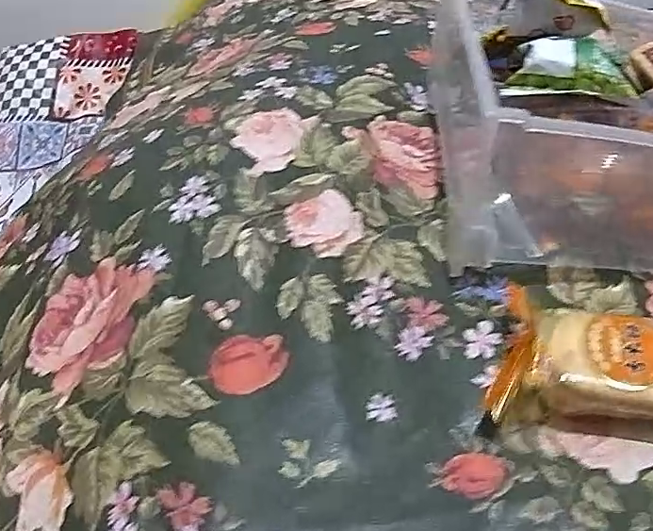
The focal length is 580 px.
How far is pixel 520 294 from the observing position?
21.8cm

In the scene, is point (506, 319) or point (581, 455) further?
point (506, 319)

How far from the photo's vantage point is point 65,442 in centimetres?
18.8

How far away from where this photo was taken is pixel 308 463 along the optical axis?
6.99 inches

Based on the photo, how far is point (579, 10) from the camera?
0.734 feet

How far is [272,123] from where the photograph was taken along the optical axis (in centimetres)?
29.5

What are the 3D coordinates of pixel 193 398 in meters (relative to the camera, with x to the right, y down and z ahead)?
(-0.046, 0.043, 0.191)

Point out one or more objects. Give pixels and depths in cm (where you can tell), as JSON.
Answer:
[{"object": "floral cloth", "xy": [237, 390], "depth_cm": 19.5}, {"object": "clear plastic bin", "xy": [492, 183]}, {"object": "orange-labelled cracker pack", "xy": [638, 367], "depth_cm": 15.9}]

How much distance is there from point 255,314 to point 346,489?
0.08 meters

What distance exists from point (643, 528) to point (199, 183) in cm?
22.5

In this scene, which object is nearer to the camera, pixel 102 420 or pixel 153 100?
pixel 102 420

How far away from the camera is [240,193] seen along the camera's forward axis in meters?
0.26

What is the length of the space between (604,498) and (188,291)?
0.17 metres

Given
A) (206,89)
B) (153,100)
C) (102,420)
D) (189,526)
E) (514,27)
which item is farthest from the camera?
(153,100)

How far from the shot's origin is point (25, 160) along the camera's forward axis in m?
0.69

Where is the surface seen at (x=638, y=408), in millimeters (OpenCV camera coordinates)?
(96, 42, 156)

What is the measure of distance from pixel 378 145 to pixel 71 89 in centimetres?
60.9

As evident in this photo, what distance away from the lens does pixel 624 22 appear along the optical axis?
28.3cm
